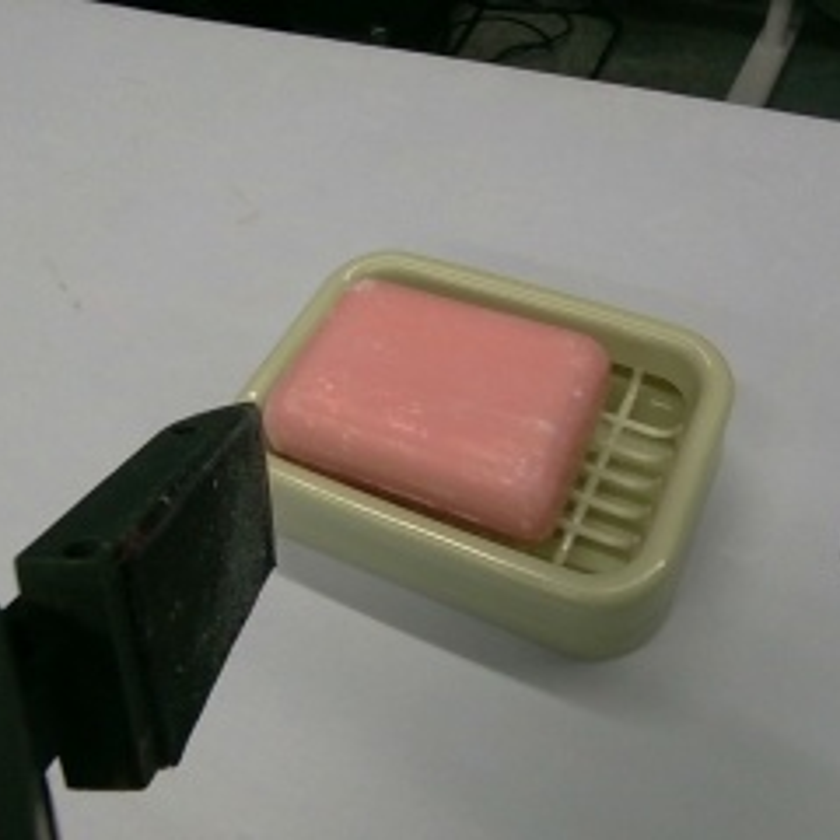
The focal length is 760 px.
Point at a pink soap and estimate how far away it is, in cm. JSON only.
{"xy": [439, 397], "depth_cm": 18.4}
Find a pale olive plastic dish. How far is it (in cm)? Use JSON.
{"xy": [575, 589], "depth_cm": 16.7}
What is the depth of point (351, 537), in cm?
19.3
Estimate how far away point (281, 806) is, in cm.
17.6
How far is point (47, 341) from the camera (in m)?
0.268
